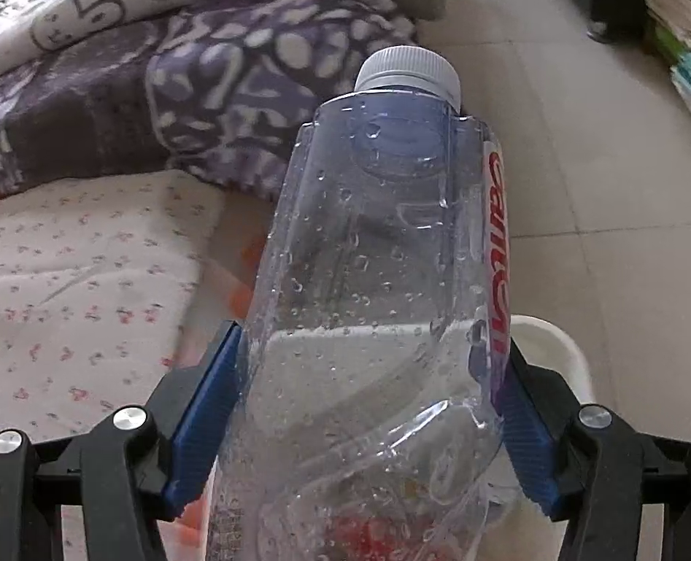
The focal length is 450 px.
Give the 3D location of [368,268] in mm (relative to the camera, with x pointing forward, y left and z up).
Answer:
(101, -5, 3)

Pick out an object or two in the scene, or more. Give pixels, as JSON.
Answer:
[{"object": "crumpled clear plastic bottle", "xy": [364, 319]}]

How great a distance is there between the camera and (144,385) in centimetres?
28.7

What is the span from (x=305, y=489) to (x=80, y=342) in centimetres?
31.4

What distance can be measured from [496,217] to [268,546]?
89 mm

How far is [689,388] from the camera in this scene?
42.8 cm

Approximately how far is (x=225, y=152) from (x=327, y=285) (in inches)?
14.91

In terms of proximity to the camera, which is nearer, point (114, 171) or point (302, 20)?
point (302, 20)

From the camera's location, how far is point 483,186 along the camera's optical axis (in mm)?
102

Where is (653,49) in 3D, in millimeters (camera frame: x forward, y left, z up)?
(758, -718, 510)

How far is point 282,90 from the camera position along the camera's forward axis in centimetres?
38.2

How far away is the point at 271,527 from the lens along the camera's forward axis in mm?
84

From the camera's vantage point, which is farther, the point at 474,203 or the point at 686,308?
the point at 686,308

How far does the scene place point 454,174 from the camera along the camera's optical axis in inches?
4.10

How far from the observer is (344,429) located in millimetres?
87

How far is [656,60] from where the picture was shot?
2.513 ft

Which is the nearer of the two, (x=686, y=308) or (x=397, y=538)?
(x=397, y=538)

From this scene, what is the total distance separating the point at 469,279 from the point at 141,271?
322 millimetres
